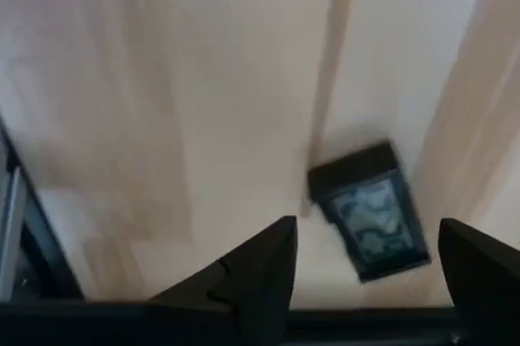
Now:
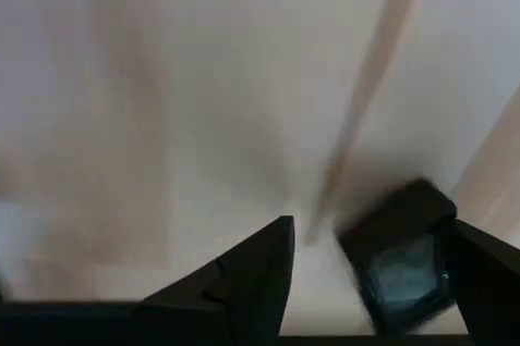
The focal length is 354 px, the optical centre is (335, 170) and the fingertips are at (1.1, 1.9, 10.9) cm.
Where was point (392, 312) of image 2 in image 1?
[371, 262]
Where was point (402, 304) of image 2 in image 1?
[377, 253]
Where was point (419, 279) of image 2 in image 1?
[384, 227]
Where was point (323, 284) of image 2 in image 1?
[320, 256]
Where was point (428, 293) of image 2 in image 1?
[400, 245]
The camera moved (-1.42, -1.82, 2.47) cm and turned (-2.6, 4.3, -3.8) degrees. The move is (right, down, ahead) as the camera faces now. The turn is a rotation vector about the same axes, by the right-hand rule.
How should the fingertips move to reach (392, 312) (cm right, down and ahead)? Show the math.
Same point in image 1: (371, 262)
Lens distortion: small
Corrected for the turn = (371, 262) rotated by (2.6, -4.3, 3.8) degrees = (339, 246)
Disparity in y = 246 − 312 = -66 px
Pixels from centre = 246 − 170 = 76 px
Depth = (focal length × move down − pixels from centre × move ahead) / disparity = (354 × (-1.82) − 76 × 2.47) / (-66) = (-644.28 − 187.72) / (-66) = -832 / (-66) = 12.6 cm
Right of the camera = (x − centre x) × depth / focal length = (392 − 335) × 12.6 / 354 = 2.0 cm
Down from the camera = (y − centre y) × depth / focal length = (312 − 170) × 12.6 / 354 = 5.1 cm
From the fingertips = (right, down, depth) − fingertips = (2.0, 5.1, 12.6) − (1.1, 1.9, 10.9) = (0.9, 3.2, 1.7) cm
Between the fingers? no
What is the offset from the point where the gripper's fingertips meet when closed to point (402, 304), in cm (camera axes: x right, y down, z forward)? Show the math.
Same point in image 1: (377, 253)
Lens distortion: small
Corrected for the turn = (377, 253) rotated by (2.6, -4.3, 3.8) degrees = (345, 237)
Disparity in y = 237 − 304 = -67 px
Pixels from centre = 237 − 170 = 67 px
Depth = (focal length × move down − pixels from centre × move ahead) / disparity = (354 × (-1.82) − 67 × 2.47) / (-67) = (-644.28 − 165.49) / (-67) = -809.77 / (-67) = 12.1 cm
Right of the camera = (x − centre x) × depth / focal length = (402 − 335) × 12.1 / 354 = 2.3 cm
Down from the camera = (y − centre y) × depth / focal length = (304 − 170) × 12.1 / 354 = 4.6 cm
From the fingertips = (right, down, depth) − fingertips = (2.3, 4.6, 12.1) − (1.1, 1.9, 10.9) = (1.2, 2.7, 1.2) cm
Between the fingers? no
